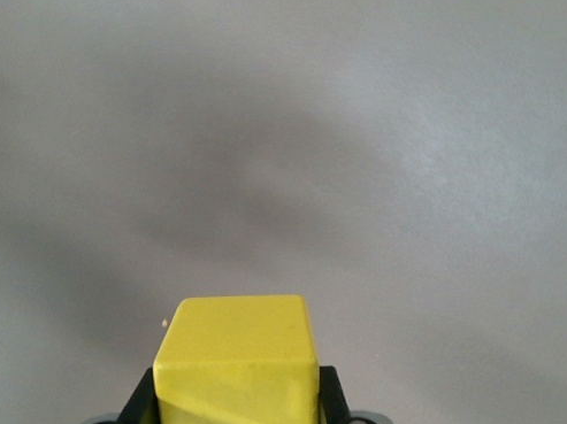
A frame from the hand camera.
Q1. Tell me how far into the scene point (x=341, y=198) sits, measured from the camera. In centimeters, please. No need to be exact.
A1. Approximately 33 cm.

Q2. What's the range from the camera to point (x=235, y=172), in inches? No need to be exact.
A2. Approximately 13 in.

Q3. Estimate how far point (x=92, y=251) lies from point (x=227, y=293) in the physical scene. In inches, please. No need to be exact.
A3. Around 5 in.

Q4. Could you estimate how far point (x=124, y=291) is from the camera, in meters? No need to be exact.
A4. About 0.37 m from the camera.

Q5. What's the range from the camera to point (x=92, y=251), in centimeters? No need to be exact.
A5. Close to 37 cm.

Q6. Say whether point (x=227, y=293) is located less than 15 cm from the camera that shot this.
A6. no

